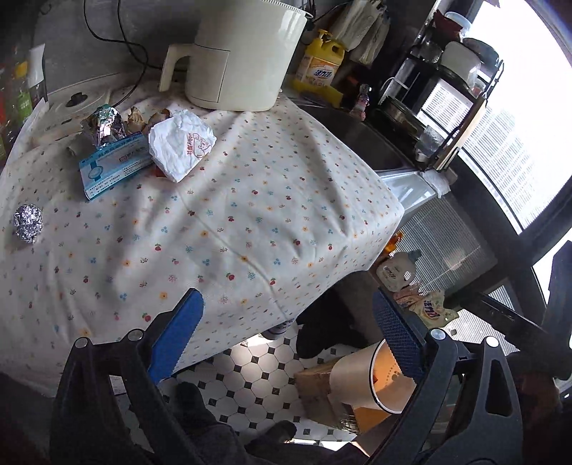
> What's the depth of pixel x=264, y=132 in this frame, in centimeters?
Close to 38.9 cm.
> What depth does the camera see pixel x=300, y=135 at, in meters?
It's about 0.410 m away.
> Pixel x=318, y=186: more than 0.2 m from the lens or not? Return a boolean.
true
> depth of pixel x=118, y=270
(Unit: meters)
Close to 0.157 m.
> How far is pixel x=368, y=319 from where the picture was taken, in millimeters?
It's roughly 1093 mm from the lens.
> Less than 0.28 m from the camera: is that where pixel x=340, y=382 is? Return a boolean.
false
